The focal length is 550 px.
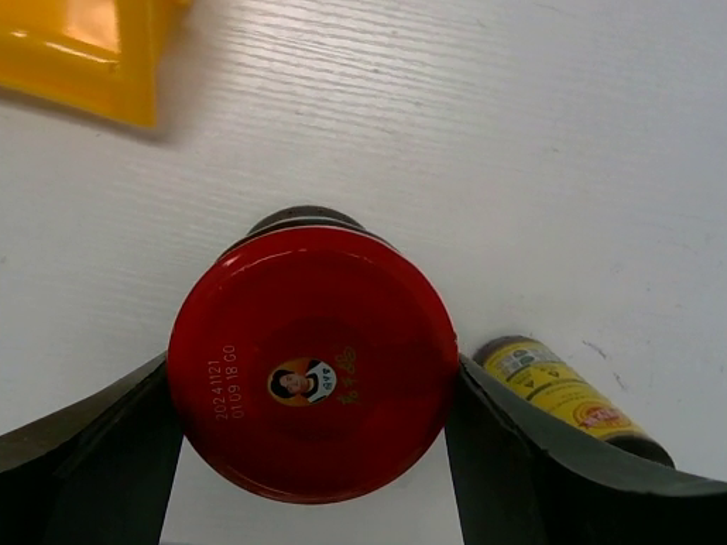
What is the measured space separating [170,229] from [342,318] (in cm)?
15.7

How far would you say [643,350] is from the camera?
0.282 metres

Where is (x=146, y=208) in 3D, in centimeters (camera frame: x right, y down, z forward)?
(-9.7, -2.9, 24.4)

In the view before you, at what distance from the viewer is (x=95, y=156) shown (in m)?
0.238

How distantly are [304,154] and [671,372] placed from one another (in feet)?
0.705

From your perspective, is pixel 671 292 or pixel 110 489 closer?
pixel 110 489

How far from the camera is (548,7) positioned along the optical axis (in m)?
0.247

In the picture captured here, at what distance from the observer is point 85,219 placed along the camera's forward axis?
0.795 ft

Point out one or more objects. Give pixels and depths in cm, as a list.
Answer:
- red-lidded jar (309, 364): 11.9 cm
- small yellow bottle (569, 397): 20.6 cm

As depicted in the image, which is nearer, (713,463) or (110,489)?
(110,489)

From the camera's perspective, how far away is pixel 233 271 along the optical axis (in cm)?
11.4

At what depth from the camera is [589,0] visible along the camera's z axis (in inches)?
9.78

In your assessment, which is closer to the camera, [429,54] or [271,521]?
[429,54]

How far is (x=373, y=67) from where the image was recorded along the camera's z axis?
24.4 cm

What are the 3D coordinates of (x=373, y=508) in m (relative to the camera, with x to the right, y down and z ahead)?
(0.005, 0.124, 0.284)

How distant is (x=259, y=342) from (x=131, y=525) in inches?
1.72

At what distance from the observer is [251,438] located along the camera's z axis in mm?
121

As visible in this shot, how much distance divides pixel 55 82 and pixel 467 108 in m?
0.167
